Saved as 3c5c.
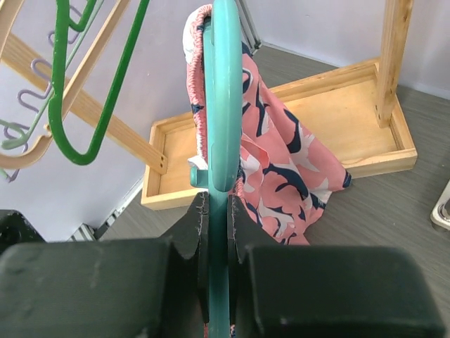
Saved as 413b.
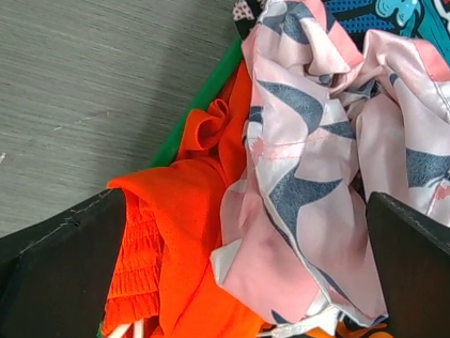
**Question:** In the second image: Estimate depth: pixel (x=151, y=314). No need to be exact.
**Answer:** I'd say 268 millimetres.

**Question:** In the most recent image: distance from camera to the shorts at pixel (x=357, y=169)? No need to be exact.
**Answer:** About 244 millimetres.

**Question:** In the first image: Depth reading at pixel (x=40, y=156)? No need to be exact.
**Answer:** About 329 millimetres from the camera.

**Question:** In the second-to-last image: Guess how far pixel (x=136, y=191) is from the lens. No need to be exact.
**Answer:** Pixel (x=136, y=191) sits about 775 millimetres away.

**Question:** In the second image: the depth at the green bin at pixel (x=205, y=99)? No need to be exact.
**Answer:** 302 millimetres from the camera.

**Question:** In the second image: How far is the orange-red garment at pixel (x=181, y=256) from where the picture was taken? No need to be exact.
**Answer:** Its depth is about 251 millimetres.

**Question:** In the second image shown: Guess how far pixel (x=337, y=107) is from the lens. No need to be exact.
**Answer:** The camera is 251 millimetres from pixel (x=337, y=107).

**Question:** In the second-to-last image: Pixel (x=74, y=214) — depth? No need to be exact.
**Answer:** Depth: 734 millimetres.

